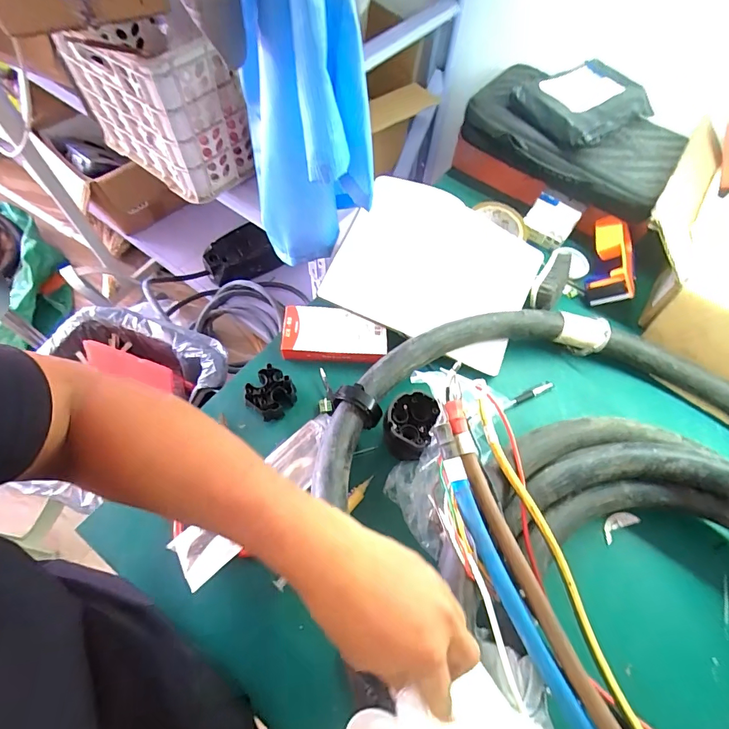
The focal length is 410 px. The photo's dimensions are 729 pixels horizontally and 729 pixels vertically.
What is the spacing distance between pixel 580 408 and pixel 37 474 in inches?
24.03

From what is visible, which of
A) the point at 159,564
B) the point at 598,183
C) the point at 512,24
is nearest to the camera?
the point at 159,564

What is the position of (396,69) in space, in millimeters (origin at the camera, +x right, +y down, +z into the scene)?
(60, -565, 791)

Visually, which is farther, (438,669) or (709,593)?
(709,593)

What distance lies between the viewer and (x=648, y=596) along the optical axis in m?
0.475

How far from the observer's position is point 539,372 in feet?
1.972

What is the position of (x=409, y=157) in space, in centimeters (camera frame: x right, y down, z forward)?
(10.8, -50.0, 99.5)

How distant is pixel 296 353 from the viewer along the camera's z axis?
57.5 cm

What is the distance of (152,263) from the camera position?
5.769 feet

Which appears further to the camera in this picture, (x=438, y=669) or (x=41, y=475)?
(x=41, y=475)

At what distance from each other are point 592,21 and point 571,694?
1236mm

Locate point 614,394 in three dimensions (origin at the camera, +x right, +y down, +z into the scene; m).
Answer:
(0.357, 0.043, 0.590)

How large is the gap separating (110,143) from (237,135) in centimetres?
36.1

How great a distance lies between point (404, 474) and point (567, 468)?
187 mm

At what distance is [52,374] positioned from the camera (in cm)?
26.4

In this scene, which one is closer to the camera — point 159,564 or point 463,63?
point 159,564

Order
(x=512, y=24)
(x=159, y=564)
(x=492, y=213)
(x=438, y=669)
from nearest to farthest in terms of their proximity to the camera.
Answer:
(x=438, y=669), (x=159, y=564), (x=492, y=213), (x=512, y=24)

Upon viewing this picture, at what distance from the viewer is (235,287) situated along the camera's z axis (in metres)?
1.472

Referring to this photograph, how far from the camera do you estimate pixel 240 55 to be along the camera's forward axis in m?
0.385

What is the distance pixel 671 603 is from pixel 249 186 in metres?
1.003

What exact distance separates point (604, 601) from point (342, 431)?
0.355 m

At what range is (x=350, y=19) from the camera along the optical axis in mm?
402

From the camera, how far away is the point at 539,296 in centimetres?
62.7
